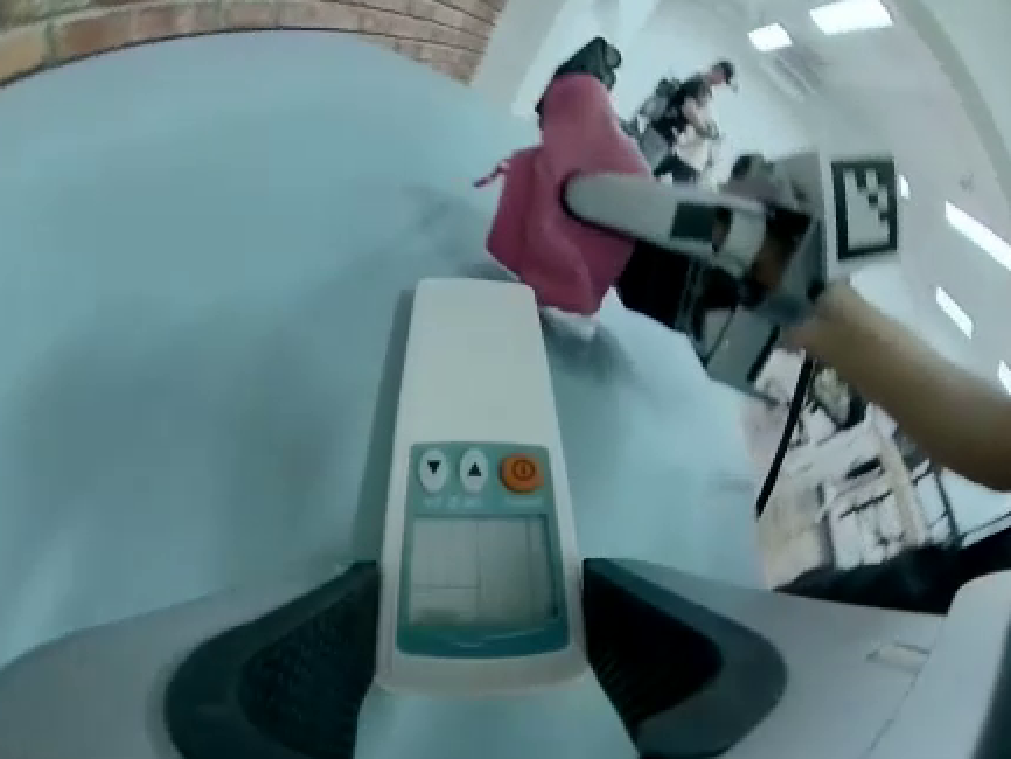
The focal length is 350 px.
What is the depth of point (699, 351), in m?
0.193
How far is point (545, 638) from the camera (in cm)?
7.7
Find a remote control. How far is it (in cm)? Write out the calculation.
Position in the image: (477, 414)
Edge pixels: (386, 485), (568, 485)
Apparent size = 568 - 386 = 182 px
Actual size ≈ 5.1 cm
Distance = focal length * actual size / apparent size = 350 * 5.1 / 182 = 9.8 cm
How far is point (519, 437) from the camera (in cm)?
10.2
